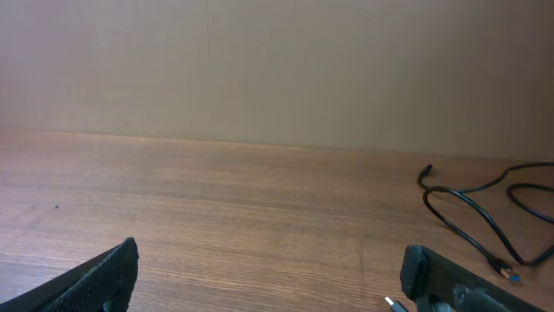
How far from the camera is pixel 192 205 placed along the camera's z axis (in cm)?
42.6

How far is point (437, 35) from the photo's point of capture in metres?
0.50

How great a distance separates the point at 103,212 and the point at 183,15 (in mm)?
389

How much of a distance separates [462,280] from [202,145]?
1.951 feet

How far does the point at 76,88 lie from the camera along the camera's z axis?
646 millimetres

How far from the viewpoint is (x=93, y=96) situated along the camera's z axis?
0.65m

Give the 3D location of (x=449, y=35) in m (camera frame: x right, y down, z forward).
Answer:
(0.313, -0.213, 0.496)

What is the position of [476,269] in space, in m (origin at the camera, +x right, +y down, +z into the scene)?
(0.234, 0.133, 0.321)

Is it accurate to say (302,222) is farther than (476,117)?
No

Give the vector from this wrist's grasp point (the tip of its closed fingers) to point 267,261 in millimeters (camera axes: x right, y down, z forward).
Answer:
(-7, 90, 237)

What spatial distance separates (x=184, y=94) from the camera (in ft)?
2.02

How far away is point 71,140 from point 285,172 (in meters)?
0.51

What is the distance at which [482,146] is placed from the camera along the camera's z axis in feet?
1.87

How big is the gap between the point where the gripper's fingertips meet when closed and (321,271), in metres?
0.25

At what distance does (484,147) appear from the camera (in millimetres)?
572

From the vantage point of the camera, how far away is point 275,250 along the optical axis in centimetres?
34.6

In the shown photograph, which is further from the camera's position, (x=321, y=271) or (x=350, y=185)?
(x=350, y=185)

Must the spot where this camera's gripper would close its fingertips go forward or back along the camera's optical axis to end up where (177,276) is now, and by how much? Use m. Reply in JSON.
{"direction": "forward", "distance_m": 0.215}

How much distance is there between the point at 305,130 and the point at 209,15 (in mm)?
297

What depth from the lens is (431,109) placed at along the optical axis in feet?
1.82

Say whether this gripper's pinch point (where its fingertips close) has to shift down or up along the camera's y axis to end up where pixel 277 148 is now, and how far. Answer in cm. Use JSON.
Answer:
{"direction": "up", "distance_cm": 4.9}

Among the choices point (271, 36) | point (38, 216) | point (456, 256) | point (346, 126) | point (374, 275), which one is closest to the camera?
point (374, 275)

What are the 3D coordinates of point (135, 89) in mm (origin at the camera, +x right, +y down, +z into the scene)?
(-311, -147, 626)

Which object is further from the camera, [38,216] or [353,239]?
[38,216]

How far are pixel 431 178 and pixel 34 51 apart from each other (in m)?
0.87

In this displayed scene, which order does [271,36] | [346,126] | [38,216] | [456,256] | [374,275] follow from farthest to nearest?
[346,126] → [271,36] → [38,216] → [456,256] → [374,275]

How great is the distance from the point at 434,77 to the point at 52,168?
2.439ft
